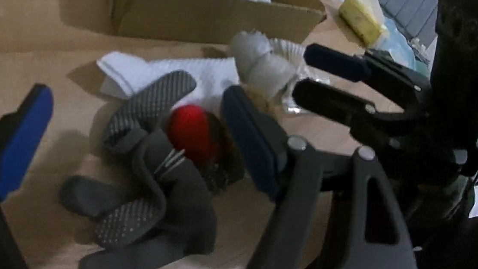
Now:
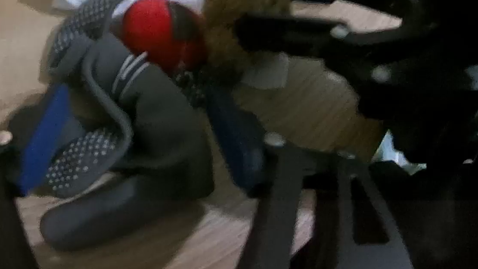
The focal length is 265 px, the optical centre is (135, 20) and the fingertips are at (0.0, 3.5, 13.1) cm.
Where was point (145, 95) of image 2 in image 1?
[181, 181]
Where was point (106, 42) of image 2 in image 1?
[157, 135]
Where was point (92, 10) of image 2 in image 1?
[148, 106]
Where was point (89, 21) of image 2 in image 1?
[145, 115]
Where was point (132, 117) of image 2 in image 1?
[167, 194]
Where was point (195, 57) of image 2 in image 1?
[220, 156]
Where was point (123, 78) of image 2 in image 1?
[166, 166]
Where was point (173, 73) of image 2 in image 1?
[202, 166]
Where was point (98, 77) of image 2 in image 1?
[148, 163]
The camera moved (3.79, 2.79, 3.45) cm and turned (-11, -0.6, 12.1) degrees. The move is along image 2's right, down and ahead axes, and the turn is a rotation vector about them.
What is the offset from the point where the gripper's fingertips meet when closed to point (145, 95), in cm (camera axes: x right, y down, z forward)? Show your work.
Same point in image 1: (181, 181)
Lens distortion: too large to triangulate
Depth ≈ 11.1 cm
Right of the camera = (x - centre x) · depth / focal length = (145 - 135) · 11.1 / 265 = 0.4 cm
Down from the camera = (y - centre y) · depth / focal length = (95 - 20) · 11.1 / 265 = 3.1 cm
Offset = (right, down, depth) - fingertips = (0.4, 3.1, 11.1) - (0.0, 3.5, 13.1) = (0.4, -0.4, -2.0) cm
Between the fingers? yes
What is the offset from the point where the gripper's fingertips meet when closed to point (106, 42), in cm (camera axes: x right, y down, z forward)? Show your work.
Same point in image 1: (157, 135)
Lens distortion: small
Without the rotation = (157, 135) rotated by (11, 0.6, -12.1) degrees = (176, 72)
Shift in x = 176 - 106 = 70 px
Pixels from centre = 176 - 135 = 41 px
Depth = (focal length · move right - pixels from centre · move ahead) / shift = (265 · 3.79 - 41 · 3.45) / 70 = (1004.35 - 141.45) / 70 = 862.9 / 70 = 12.3 cm
Right of the camera = (x - centre x) · depth / focal length = (106 - 135) · 12.3 / 265 = -1.3 cm
Down from the camera = (y - centre y) · depth / focal length = (42 - 20) · 12.3 / 265 = 1.0 cm
Offset = (right, down, depth) - fingertips = (-1.3, 1.0, 12.3) - (0.0, 3.5, 13.1) = (-1.3, -2.5, -0.8) cm
Between the fingers? no
